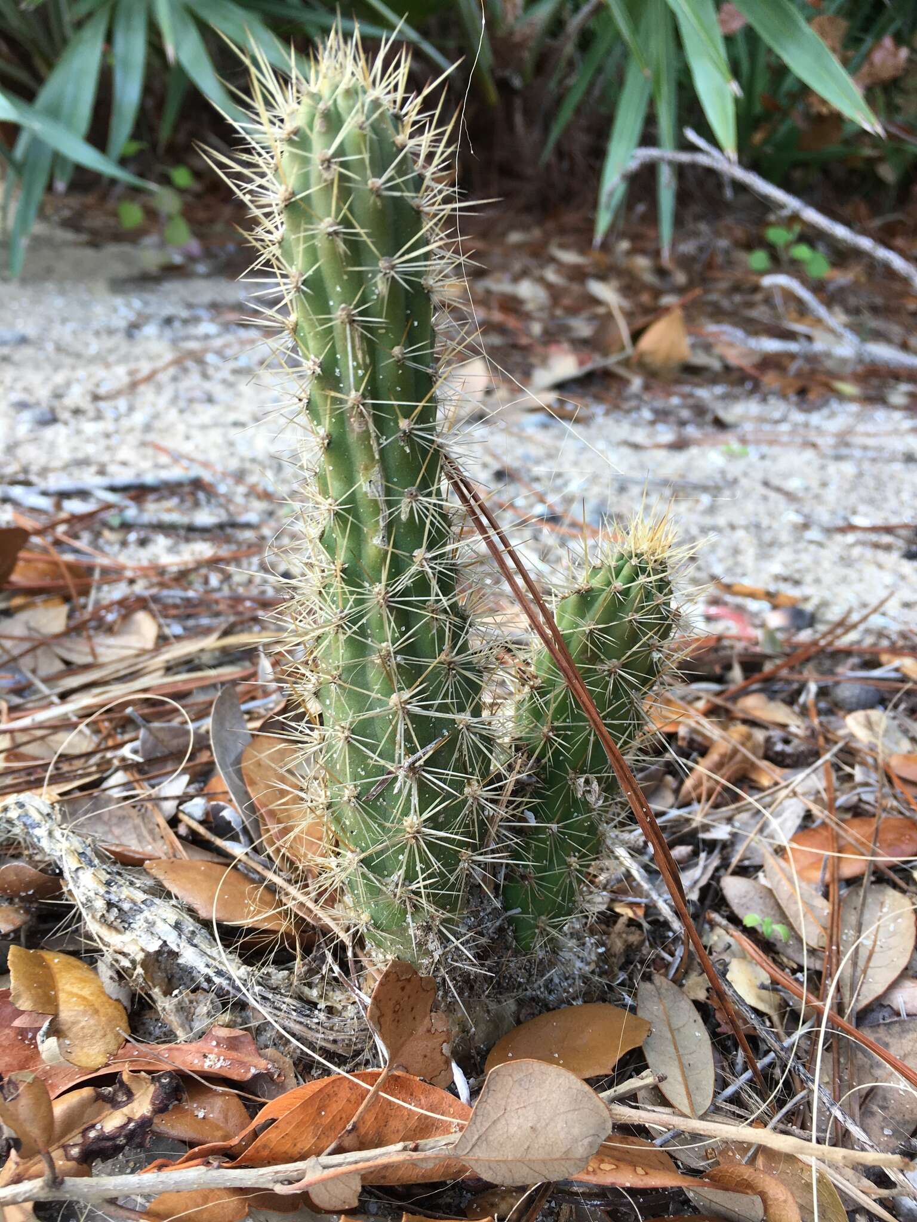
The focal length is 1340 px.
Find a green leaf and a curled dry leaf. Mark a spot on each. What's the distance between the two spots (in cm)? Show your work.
Green leaf: at (622, 144), depth ≈ 113.5 cm
Curled dry leaf: at (334, 1113), depth ≈ 36.7 cm
Difference in the image plane ≈ 56.0 cm
Depth difference = 113.5 - 36.7 = 76.8 cm
Total distance = √(difference in the image plane² + depth difference²) = √(56.0² + 76.8²) = 95.0 cm
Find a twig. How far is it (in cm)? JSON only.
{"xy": [754, 1136], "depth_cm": 36.2}
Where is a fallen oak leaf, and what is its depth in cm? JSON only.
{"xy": [574, 1039], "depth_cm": 42.1}
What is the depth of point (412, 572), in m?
0.384
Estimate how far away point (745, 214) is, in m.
1.571
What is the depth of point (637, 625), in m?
0.404
